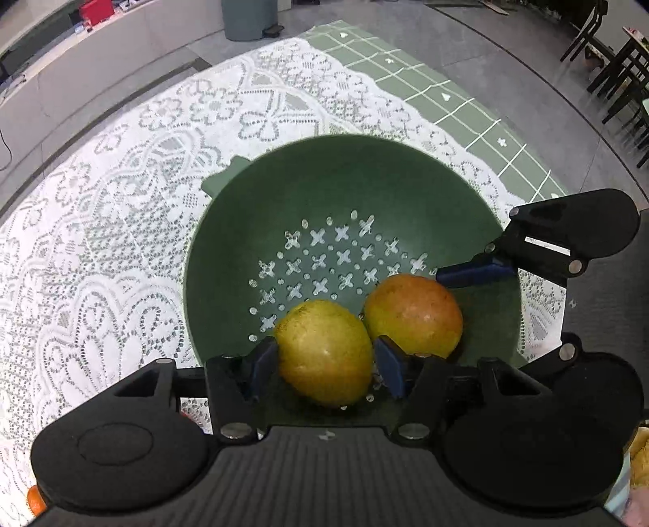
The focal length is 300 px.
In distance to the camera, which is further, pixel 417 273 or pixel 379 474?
pixel 417 273

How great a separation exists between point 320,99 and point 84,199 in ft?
0.969

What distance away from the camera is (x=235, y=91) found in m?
0.313

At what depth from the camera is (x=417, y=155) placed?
7.49 inches

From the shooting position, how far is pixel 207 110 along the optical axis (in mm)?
298

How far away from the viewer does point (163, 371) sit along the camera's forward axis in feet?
0.278

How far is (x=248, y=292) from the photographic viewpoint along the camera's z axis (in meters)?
0.212

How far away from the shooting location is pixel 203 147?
278mm

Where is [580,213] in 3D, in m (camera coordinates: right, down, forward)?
(0.125, -0.029, 0.108)

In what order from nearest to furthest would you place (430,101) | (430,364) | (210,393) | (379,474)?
(379,474), (210,393), (430,364), (430,101)

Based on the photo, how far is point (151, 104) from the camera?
30.1cm

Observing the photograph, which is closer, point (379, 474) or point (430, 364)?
point (379, 474)

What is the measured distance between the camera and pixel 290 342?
15.4cm

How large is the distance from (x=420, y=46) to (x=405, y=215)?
140.3 centimetres

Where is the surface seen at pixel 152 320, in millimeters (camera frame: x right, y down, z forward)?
(-142, 41, 217)

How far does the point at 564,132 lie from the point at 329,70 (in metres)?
1.415

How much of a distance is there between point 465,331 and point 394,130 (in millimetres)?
228

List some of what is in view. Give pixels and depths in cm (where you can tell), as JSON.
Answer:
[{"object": "green gridded mat", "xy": [467, 93], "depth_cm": 34.8}, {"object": "green colander", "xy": [406, 183], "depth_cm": 21.0}, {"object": "yellow fruit", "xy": [325, 353], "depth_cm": 14.9}, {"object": "red-orange fruit", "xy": [414, 314], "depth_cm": 17.7}, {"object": "white lace cloth", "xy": [122, 203]}]
